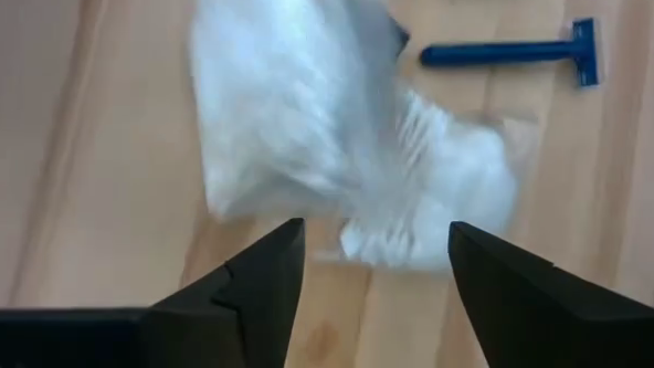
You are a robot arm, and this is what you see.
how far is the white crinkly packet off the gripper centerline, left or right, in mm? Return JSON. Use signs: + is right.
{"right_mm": -20}
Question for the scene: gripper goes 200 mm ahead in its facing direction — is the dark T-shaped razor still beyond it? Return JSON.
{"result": false}
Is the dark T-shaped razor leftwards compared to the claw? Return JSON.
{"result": false}
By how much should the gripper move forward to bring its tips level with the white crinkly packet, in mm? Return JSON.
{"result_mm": 45}
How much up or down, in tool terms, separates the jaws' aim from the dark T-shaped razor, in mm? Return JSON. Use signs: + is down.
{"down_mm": -51}
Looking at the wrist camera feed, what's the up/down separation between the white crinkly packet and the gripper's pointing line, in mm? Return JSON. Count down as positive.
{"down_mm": -19}
